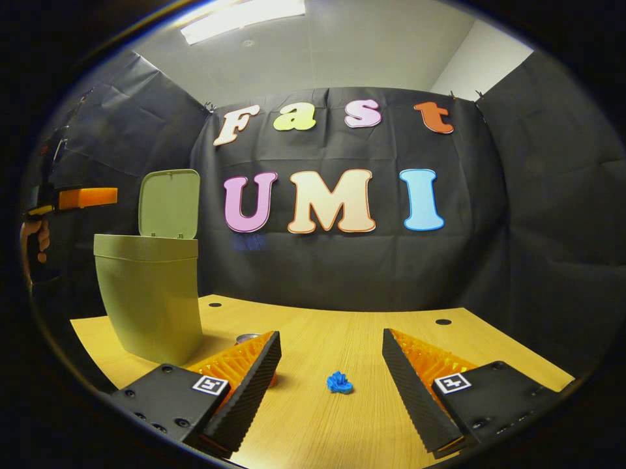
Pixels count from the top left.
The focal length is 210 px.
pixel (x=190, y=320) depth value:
364 mm
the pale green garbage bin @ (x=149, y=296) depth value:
264 mm
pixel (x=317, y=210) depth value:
840 mm
